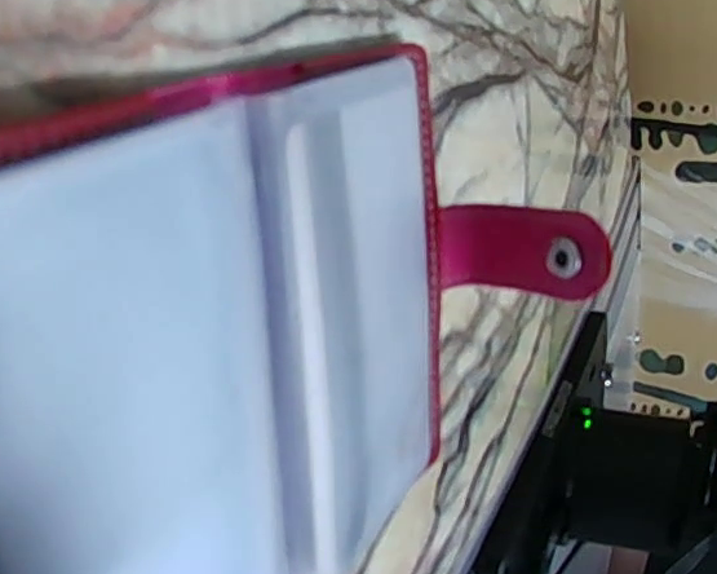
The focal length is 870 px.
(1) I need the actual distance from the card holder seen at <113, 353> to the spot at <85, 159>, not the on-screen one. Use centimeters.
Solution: About 2.3 centimeters apart.
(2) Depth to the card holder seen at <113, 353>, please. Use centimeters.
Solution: 9.9 centimeters or so.
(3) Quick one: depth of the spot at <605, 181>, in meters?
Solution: I'd estimate 0.472 meters.
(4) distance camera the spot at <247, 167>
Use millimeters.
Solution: Roughly 122 millimeters from the viewpoint.
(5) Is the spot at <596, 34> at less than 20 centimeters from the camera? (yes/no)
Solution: No.
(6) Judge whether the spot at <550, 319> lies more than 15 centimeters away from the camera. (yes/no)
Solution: Yes.
